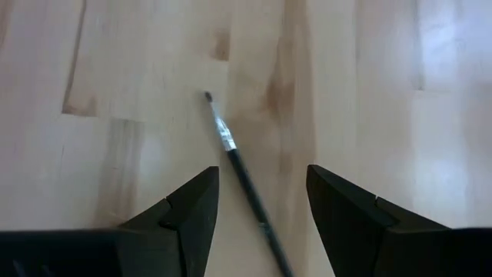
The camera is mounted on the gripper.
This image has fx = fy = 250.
the thin brush at (x=226, y=135) offset left or right = left 22mm
range to the thin brush at (x=226, y=135) = 160mm
